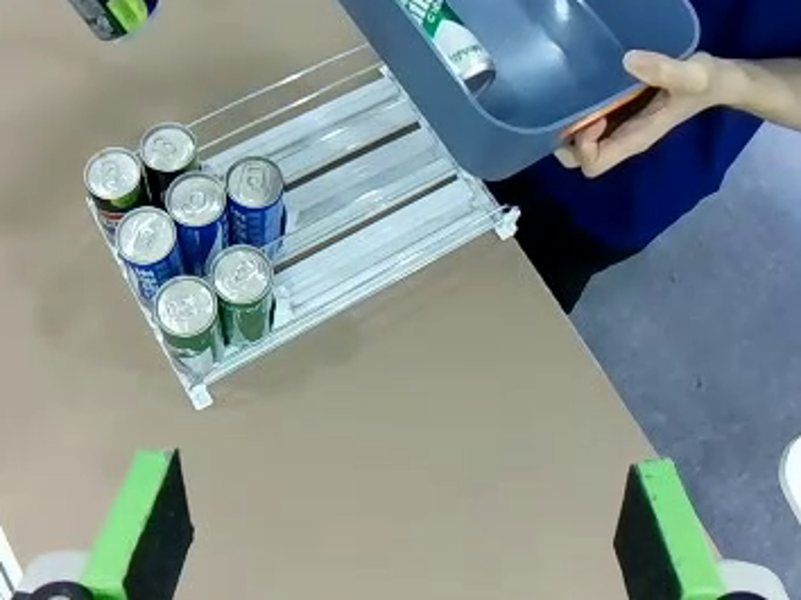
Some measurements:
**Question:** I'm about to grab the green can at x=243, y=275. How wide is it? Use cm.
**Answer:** ~4.6 centimeters

